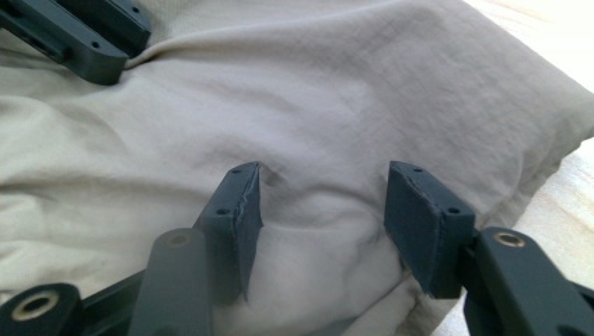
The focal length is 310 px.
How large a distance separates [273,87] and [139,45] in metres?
0.069

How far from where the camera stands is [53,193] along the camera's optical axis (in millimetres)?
96

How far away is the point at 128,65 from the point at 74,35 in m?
0.024

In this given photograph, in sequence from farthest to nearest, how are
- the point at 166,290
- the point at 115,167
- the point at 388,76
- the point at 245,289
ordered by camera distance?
the point at 388,76
the point at 115,167
the point at 245,289
the point at 166,290

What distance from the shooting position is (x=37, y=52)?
135mm

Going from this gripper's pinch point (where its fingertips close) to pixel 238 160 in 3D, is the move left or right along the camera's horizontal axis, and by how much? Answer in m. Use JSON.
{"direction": "left", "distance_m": 0.028}

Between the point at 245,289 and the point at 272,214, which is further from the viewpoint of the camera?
the point at 272,214

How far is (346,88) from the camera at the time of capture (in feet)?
0.407

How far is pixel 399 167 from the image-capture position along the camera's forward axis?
3.62 inches

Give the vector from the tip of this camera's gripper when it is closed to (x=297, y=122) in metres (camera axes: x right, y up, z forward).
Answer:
(-0.008, 0.023, 0.001)

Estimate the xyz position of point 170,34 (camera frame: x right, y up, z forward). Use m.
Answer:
(-0.062, 0.066, 0.149)

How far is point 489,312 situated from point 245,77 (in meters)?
0.111

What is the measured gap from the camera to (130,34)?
0.462ft

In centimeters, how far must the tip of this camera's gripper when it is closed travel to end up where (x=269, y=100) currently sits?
3.9

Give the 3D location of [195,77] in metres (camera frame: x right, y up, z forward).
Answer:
(-0.042, 0.037, 0.127)

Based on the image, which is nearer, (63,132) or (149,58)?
(63,132)

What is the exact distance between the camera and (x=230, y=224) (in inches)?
2.68

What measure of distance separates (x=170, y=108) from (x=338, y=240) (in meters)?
0.077

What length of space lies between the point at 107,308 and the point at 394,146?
0.096 meters

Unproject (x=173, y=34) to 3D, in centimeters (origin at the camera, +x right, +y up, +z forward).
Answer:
(-6.1, 6.5, 14.9)

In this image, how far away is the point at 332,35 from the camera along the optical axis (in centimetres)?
12.4

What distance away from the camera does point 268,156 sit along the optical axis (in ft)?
0.334

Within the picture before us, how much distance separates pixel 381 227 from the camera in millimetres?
97

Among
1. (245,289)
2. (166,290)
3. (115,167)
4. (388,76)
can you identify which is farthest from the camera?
(388,76)

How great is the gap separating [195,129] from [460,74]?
9.8 centimetres

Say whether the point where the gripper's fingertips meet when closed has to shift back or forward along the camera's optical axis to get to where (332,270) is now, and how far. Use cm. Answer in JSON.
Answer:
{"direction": "back", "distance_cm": 2.4}

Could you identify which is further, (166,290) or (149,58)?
(149,58)
